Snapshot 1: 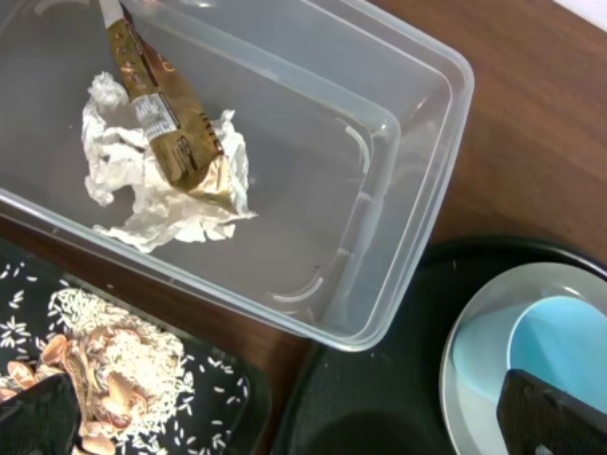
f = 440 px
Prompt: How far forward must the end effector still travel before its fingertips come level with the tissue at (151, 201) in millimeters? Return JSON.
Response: {"result_mm": 178}

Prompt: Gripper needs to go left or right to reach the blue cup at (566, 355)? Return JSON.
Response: {"result": "right"}

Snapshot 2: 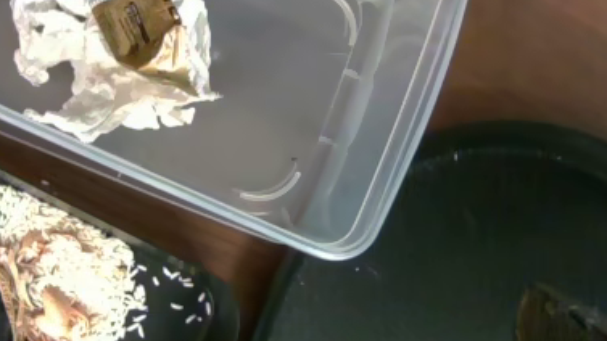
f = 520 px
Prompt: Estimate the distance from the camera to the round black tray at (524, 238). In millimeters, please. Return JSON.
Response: {"result_mm": 341}

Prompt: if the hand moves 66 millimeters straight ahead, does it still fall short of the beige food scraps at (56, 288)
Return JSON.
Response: {"result": true}

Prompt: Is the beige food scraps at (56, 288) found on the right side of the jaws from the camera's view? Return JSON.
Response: {"result": false}

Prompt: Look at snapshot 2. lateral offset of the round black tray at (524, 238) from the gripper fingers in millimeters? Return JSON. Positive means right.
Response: {"right_mm": 169}

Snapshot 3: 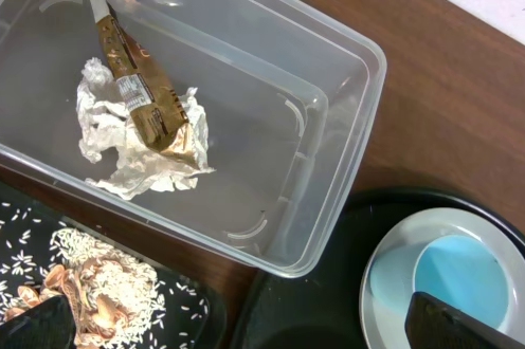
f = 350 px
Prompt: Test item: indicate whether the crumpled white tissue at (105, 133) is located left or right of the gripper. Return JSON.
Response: {"result": "left"}

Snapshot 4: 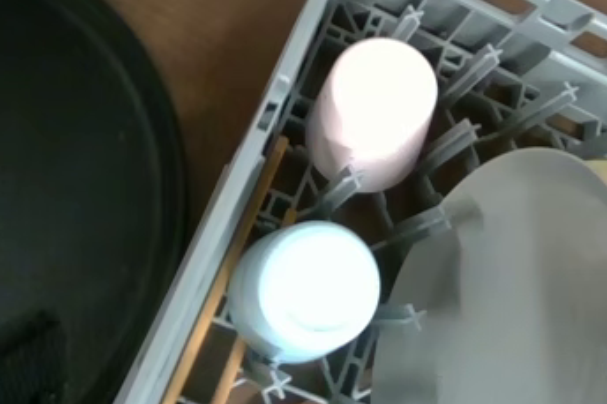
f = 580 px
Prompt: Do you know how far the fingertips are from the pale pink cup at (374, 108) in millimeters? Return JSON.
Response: {"result_mm": 209}

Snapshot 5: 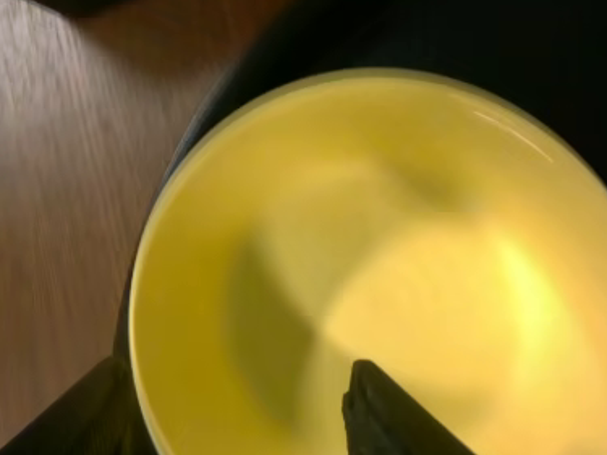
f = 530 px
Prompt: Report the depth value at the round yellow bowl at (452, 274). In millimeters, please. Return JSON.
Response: {"result_mm": 157}

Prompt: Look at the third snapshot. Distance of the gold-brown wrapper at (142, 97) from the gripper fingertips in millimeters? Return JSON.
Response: {"result_mm": 220}

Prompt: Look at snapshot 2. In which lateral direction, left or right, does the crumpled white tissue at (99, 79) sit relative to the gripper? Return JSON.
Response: {"result": "left"}

